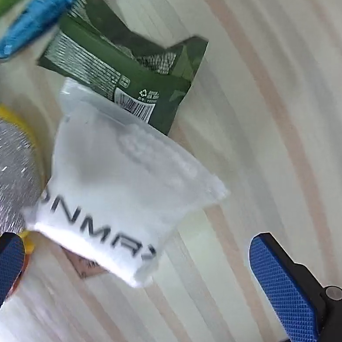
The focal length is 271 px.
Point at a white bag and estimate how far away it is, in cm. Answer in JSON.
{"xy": [125, 183], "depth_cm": 18.4}
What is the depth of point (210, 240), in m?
0.225
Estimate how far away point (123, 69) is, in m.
0.192
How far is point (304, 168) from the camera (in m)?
0.202
